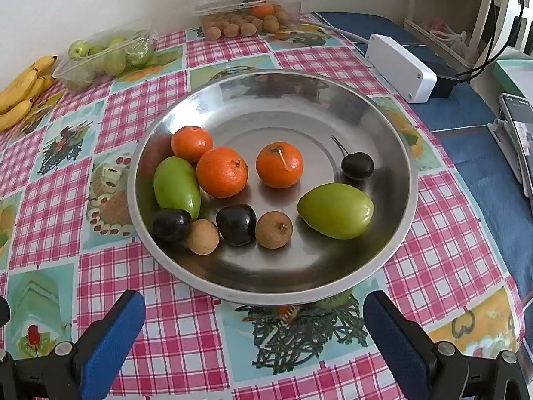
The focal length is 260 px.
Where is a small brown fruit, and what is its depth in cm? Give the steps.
Location: (274, 227)
Endpoints: (255, 230), (292, 230)
Size in the image = 292 - 255 = 37 px
True size ~ 2.5 cm
Distance = focal length * true size / size in the image = 260 * 2.5 / 37 = 17.6 cm
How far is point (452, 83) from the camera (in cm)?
24.2
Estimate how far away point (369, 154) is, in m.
0.215
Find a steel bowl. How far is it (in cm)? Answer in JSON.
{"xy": [247, 111], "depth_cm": 25.6}
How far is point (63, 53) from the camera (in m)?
0.360
